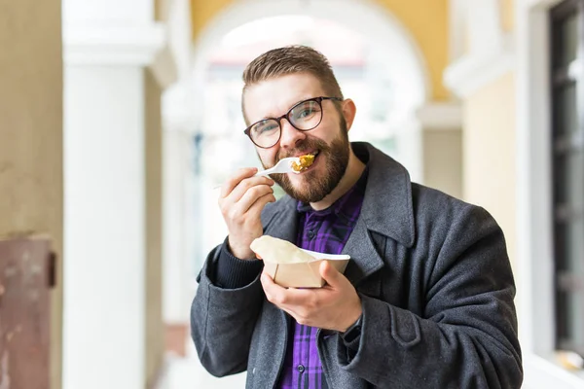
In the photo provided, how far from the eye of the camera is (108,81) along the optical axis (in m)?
3.41

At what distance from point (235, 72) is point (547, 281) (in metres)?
10.3

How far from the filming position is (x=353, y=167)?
68.3 inches

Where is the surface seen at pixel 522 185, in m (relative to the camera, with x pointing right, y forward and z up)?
(1.33, 4.04, 0.05)

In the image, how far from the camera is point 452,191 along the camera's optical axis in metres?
7.27

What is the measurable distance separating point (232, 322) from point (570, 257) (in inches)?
113

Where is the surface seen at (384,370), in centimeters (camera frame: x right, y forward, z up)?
(18, 132, -33)

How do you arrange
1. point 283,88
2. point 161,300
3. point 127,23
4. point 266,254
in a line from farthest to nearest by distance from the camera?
point 161,300 → point 127,23 → point 283,88 → point 266,254

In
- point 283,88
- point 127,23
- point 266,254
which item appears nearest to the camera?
point 266,254

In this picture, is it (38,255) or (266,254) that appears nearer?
(266,254)

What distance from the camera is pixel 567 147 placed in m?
3.87

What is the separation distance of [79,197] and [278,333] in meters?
2.08

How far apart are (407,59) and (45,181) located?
20.1 ft

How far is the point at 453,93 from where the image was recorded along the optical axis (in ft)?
23.9

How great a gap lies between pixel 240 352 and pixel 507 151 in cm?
303

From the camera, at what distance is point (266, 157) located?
158cm

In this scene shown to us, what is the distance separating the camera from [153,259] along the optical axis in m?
3.77

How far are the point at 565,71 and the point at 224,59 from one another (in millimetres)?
10186

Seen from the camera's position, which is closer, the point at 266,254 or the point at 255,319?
the point at 266,254

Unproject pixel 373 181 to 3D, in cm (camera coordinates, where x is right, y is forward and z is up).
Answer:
(19, 163, 3)

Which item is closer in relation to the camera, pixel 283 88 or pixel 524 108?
pixel 283 88

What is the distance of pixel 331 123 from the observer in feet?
5.20

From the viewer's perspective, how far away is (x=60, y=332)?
6.72 feet
